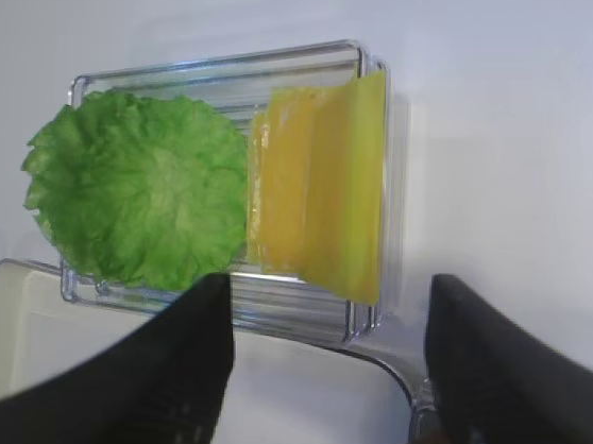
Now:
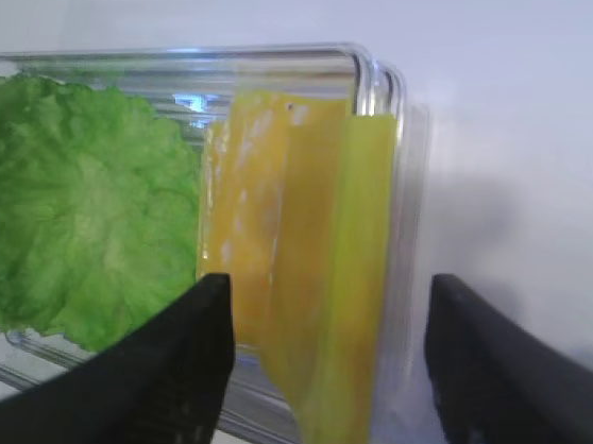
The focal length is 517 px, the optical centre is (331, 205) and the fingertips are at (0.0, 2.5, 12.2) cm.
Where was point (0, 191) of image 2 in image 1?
[99, 174]
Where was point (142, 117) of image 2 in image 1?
[203, 116]
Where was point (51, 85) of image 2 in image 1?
[133, 98]
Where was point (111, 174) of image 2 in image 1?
[178, 160]
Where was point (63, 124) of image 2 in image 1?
[141, 127]
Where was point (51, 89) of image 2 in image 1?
[133, 101]
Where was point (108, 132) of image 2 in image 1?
[176, 129]
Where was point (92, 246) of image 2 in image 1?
[165, 215]
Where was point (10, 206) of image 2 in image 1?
[105, 185]
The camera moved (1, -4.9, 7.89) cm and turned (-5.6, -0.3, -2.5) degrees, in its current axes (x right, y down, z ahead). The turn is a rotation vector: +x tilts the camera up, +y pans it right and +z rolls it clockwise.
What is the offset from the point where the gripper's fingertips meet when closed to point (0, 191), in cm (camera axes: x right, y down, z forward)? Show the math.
Match in image 1: (99, 174)
Lens distortion: small
Corrected for the turn = (99, 174) rotated by (5.6, 0.3, 2.5) degrees = (102, 113)
Shift in x = 102 − 0 = 102 px
Pixels from centre = 102 − 331 = -229 px
Depth = (focal length × move right − pixels from centre × move ahead) ÷ shift = (517 × 1 − (-229) × 7.89) ÷ 102 = (517 − (-1806.81)) ÷ 102 = 2323.81 ÷ 102 = 22.8 cm
Right of the camera ≈ -14.4 cm
Down from the camera ≈ -0.6 cm
Offset = (right, down, depth) − fingertips = (-14.4, -0.6, 22.8) − (0.0, 2.5, 12.2) = (-14.4, -3.1, 10.6) cm
Between the fingers? no
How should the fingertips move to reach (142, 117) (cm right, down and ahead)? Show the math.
Match in image 1: (203, 116)
Lens distortion: small
Corrected for the turn = (203, 116) rotated by (5.6, 0.3, 2.5) degrees = (208, 57)
Shift in x = 208 − 142 = 66 px
Pixels from centre = 208 − 331 = -123 px
Depth = (focal length × move right − pixels from centre × move ahead) ÷ shift = (517 × 1 − (-123) × 7.89) ÷ 66 = (517 − (-970.47)) ÷ 66 = 1487.47 ÷ 66 = 22.5 cm
Right of the camera = (x − centre x) × depth ÷ focal length = (142 − 331) × 22.5 ÷ 517 = -8.2 cm
Down from the camera = (y − centre y) × depth ÷ focal length = (117 − 205) × 22.5 ÷ 517 = -3.8 cm
Offset = (right, down, depth) − fingertips = (-8.2, -3.8, 22.5) − (0.0, 2.5, 12.2) = (-8.2, -6.3, 10.3) cm
Between the fingers? no
